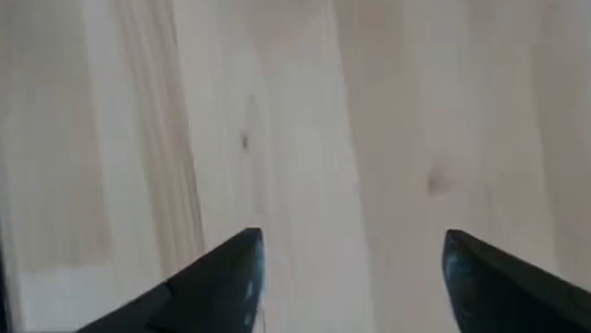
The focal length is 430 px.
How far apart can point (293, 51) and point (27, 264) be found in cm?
18.0

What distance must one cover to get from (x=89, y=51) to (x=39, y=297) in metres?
0.128

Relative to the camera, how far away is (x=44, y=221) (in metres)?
0.222

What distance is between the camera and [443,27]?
279 mm

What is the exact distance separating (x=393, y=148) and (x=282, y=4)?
10.8 cm

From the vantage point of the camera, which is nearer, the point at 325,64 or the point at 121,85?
the point at 121,85

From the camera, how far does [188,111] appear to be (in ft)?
0.788

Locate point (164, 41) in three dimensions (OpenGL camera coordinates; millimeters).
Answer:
(-71, 67, -239)

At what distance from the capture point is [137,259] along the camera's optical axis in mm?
231

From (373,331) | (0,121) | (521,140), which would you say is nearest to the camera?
(0,121)

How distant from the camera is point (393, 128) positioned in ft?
0.877

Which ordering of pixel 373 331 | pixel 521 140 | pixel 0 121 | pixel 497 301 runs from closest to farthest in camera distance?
pixel 497 301
pixel 0 121
pixel 373 331
pixel 521 140

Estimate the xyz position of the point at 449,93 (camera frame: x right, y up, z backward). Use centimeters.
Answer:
(10.0, 4.7, -27.7)

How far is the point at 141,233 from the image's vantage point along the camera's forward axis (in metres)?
0.232

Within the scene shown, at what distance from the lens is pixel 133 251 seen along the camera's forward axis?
0.757 feet

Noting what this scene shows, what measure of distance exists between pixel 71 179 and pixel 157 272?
6.5cm

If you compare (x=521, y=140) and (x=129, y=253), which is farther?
(x=521, y=140)

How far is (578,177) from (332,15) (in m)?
0.210

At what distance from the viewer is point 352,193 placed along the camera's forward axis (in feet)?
0.850

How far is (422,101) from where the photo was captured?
273 millimetres

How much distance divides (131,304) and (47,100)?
0.195m

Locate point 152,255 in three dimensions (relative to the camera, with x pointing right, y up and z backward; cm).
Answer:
(-7.6, -4.7, -23.3)

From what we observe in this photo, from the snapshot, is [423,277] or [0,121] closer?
[0,121]
